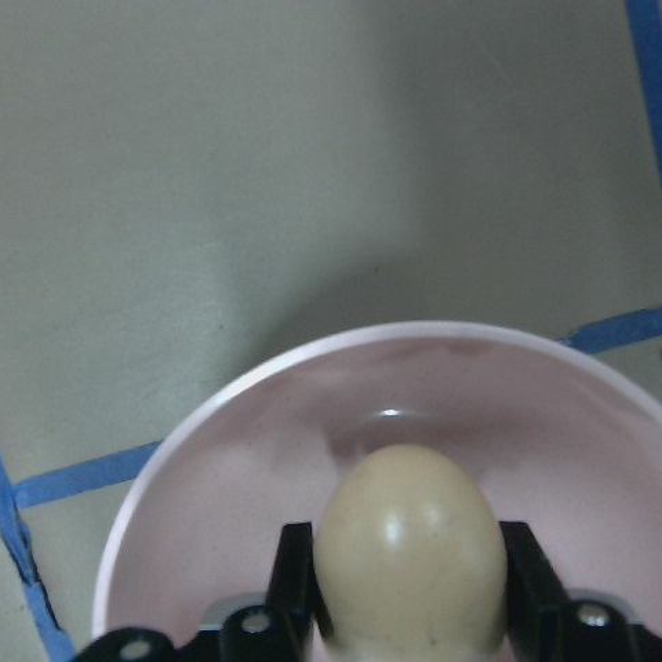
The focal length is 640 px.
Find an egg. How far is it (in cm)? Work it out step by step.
Pixel: (410, 552)
Opposite edges: (313, 553), (505, 553)
Size in pixels = 505 - 313 = 192 px
True size ≈ 4.2 cm
Depth = focal length × true size / size in pixels = 640 × 4.2 / 192 = 14.0 cm
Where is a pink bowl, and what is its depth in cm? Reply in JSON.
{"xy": [573, 454], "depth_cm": 19.8}
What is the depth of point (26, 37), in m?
0.19
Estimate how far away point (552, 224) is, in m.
0.20
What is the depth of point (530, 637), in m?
0.12
